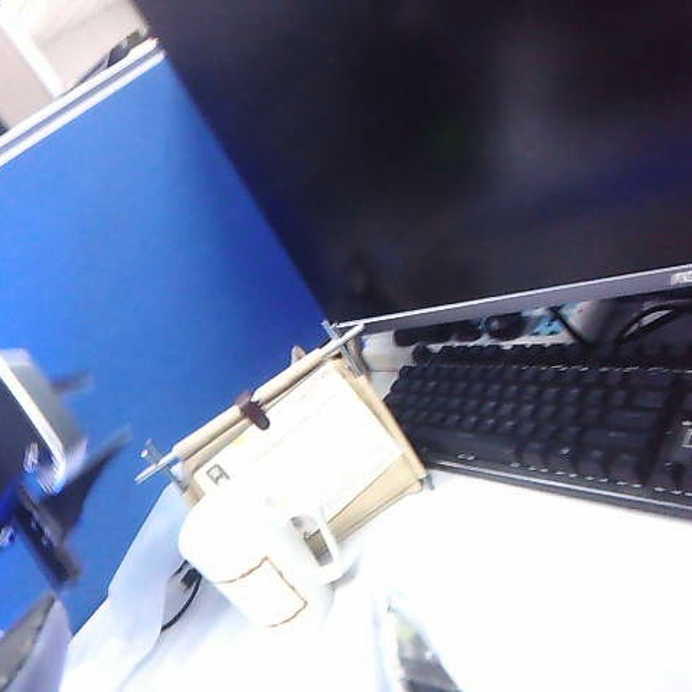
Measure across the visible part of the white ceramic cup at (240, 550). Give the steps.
Physical span ≈ 13.9 cm
Edge pixels: (180, 531), (332, 581)
Span in the image = √((332 - 180)² + (581 - 531)²) = 160 px
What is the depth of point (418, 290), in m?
0.549
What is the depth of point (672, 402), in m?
0.468
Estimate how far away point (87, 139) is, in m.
0.721
